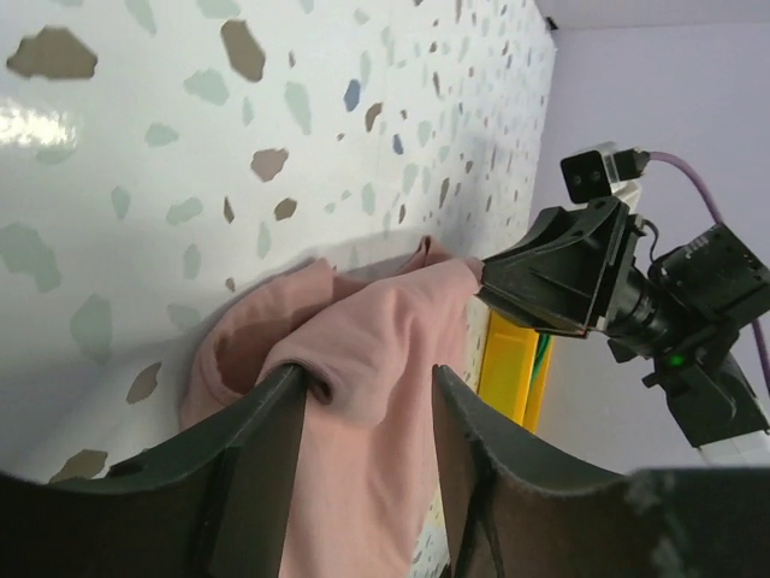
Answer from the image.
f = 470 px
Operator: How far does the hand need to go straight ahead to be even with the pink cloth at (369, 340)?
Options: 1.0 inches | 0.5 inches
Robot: 1.0 inches
